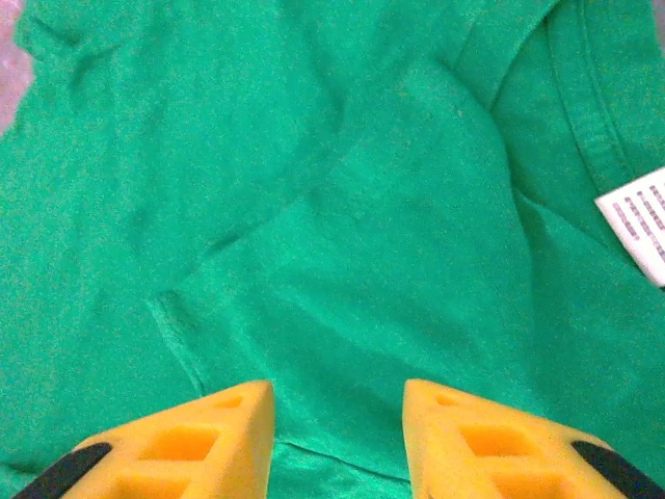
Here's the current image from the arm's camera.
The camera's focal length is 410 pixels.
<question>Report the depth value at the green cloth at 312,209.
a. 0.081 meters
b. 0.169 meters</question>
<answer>b</answer>
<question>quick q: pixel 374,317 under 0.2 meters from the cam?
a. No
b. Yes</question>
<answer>b</answer>
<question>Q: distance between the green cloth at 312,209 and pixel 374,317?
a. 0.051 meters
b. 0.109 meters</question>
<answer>a</answer>
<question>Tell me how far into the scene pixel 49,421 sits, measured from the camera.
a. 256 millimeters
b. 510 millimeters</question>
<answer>a</answer>
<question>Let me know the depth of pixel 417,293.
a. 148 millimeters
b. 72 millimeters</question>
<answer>a</answer>
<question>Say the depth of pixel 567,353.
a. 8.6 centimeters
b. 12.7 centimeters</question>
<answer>b</answer>
